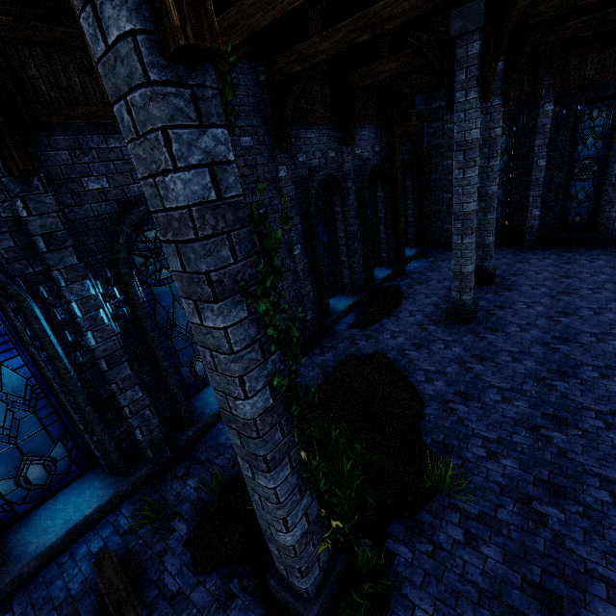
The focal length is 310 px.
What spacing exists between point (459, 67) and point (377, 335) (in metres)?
6.69

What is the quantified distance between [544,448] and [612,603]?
204cm

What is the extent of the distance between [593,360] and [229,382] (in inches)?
320

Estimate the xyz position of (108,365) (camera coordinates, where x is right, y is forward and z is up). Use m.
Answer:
(-3.20, 4.94, -0.92)

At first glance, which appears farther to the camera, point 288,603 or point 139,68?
point 288,603

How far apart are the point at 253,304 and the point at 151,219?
15.1ft

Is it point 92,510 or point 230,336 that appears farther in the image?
point 92,510

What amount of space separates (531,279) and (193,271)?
12.5 m

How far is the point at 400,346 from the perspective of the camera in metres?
8.48

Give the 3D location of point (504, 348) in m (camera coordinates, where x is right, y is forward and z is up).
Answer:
(4.85, 7.59, -1.01)

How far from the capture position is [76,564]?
4633 mm

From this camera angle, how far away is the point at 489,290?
1070 centimetres

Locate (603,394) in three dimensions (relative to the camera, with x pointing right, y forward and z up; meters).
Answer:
(5.60, 5.83, -1.63)

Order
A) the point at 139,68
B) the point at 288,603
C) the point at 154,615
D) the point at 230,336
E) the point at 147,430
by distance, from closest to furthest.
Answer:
the point at 139,68
the point at 230,336
the point at 288,603
the point at 154,615
the point at 147,430

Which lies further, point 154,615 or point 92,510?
point 92,510

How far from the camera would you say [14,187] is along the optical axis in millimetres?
3867

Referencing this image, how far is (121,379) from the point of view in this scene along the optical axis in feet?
16.8

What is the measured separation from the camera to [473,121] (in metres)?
7.05

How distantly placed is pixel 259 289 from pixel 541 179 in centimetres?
1539

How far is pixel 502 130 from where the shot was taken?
43.2 ft

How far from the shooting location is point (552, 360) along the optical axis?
6918mm

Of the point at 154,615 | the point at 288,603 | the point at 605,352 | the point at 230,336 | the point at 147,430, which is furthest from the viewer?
the point at 605,352

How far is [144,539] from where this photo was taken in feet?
15.8
